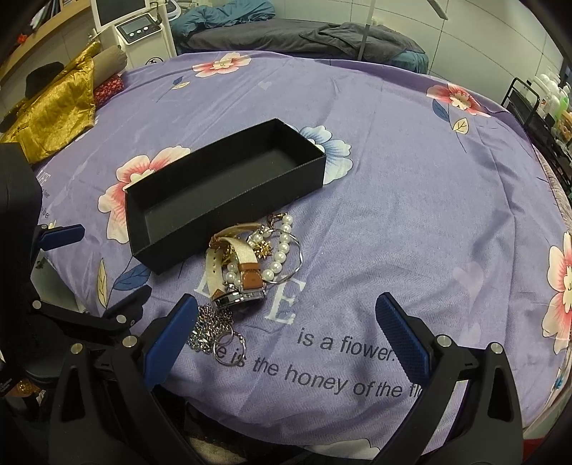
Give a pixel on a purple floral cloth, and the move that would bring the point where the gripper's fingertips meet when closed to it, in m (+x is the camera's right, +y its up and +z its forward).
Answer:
[411, 172], offset (0.155, 0.110, 0.103)

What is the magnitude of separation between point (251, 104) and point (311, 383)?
39.7 centimetres

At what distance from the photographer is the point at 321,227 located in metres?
0.20

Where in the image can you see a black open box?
(225, 200)

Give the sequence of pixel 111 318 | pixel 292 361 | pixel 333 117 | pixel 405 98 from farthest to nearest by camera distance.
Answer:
1. pixel 405 98
2. pixel 333 117
3. pixel 292 361
4. pixel 111 318

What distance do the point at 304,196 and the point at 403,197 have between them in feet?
0.36

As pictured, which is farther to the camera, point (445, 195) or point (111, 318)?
point (445, 195)

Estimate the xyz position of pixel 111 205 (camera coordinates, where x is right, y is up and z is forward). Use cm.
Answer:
(-23.5, 3.6, 22.8)

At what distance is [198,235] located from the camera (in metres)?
0.18

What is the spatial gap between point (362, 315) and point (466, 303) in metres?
0.10

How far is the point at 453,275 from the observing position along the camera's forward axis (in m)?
0.16

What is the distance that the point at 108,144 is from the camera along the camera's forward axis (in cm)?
30.4

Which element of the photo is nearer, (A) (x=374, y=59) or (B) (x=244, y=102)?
(B) (x=244, y=102)

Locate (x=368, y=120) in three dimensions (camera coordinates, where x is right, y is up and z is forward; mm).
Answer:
(130, 174, 294)

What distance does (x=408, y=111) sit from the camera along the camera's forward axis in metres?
0.30

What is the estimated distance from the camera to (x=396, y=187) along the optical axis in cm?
22.1

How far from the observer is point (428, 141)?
261 millimetres

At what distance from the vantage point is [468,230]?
0.18 meters

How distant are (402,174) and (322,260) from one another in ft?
0.49
